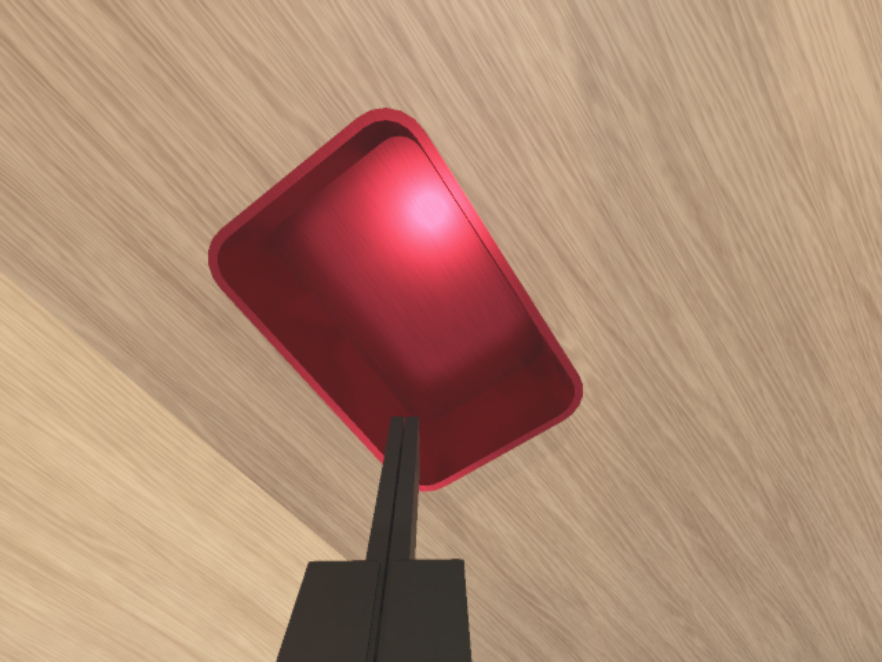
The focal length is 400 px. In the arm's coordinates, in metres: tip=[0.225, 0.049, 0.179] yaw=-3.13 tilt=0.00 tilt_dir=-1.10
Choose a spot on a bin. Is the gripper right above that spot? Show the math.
Bin: at (397, 299)
Where the gripper would land: (422, 297)
Offset right in the picture ~ -0.018 m
Offset up in the picture ~ -0.003 m
Picture right, in the arm's axes = (cos(yaw), sin(yaw)) = (cos(-3.13), sin(-3.13)) = (-1.000, -0.012)
Picture up, in the arm's axes = (-sin(yaw), cos(yaw)) = (0.012, -1.000)
Move = offset right * picture right + offset up * picture up = -0.018 * (-1.000, -0.012) + (-0.003) * (0.012, -1.000) = (0.018, 0.003) m
Goal = tip + move = (0.225, 0.049) + (0.018, 0.003) = (0.243, 0.052) m
Distance to move = sqrt(0.018**2 + 0.003**2) = 0.018 m
Lined up (within 0.02 m)? 0.018 < 0.02, so yes
